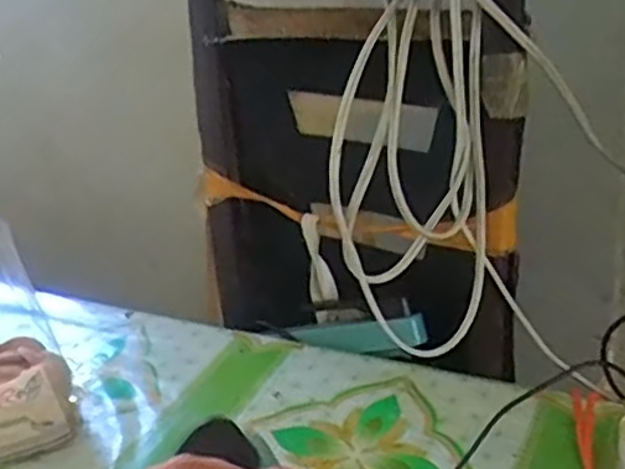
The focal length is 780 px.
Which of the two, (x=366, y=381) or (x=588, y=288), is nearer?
(x=366, y=381)

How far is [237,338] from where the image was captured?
74.6 centimetres

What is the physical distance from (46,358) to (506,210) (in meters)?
0.39

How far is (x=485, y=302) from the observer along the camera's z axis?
24.41 inches

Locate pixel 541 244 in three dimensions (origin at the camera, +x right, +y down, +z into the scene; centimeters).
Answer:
(25.4, 1.1, 85.6)

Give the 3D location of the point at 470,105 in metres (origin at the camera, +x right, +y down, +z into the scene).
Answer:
(0.117, -0.095, 0.569)

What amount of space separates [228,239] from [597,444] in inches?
15.70

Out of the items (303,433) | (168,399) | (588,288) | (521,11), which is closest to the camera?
(521,11)

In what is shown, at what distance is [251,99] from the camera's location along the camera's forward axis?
73.3 cm

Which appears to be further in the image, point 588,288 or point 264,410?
point 588,288

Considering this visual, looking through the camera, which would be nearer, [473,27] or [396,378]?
[473,27]

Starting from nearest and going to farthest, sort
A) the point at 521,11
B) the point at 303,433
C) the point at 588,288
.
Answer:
the point at 521,11 → the point at 303,433 → the point at 588,288

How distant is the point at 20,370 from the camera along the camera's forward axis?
24.91 inches

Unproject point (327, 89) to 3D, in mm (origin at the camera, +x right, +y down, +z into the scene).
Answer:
(13, -125, 670)

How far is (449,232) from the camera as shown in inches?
24.02

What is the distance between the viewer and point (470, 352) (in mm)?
652

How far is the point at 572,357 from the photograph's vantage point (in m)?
1.00

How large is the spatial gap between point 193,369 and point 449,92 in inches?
13.79

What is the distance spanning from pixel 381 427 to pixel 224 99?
33.8 centimetres

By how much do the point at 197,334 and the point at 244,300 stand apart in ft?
0.26

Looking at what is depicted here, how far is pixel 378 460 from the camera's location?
581 millimetres

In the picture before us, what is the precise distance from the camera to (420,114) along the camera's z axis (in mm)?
655

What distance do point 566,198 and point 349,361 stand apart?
268mm
